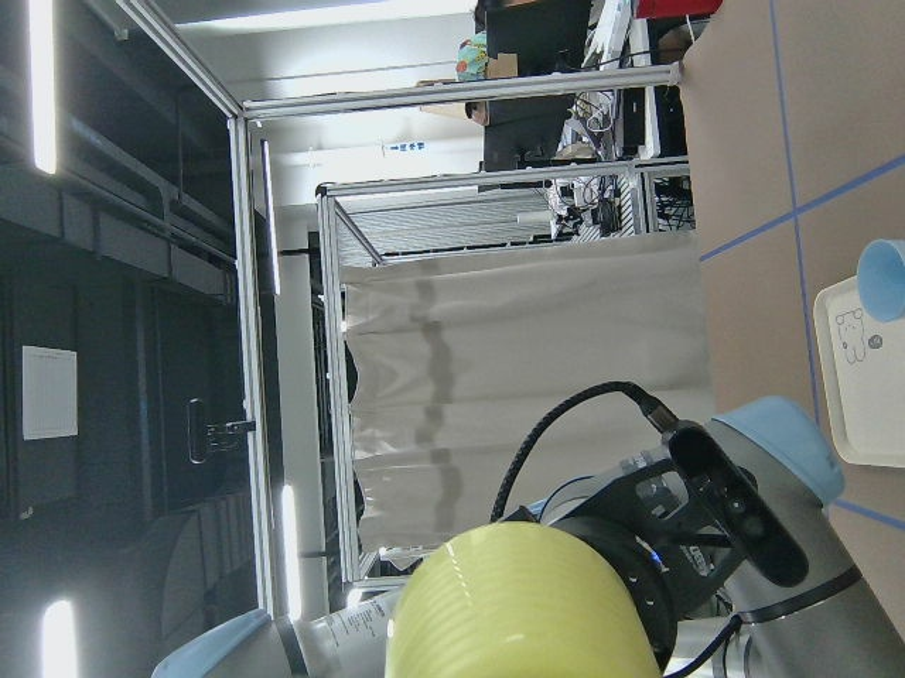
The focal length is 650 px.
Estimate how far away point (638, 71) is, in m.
1.316
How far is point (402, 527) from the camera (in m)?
1.930
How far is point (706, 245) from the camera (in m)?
1.272
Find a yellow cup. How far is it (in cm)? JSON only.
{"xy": [555, 608], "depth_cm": 19.9}
